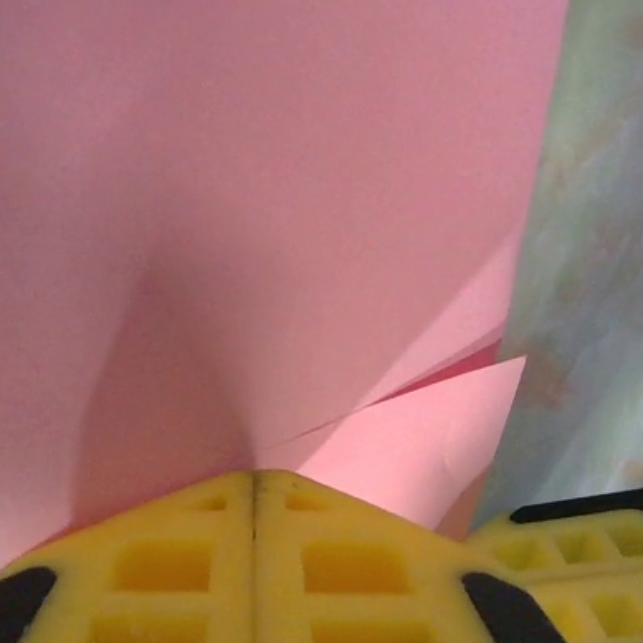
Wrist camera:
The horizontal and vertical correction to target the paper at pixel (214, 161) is 0.00 meters to the left and 0.05 meters up.
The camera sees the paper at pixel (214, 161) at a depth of 0.08 meters.
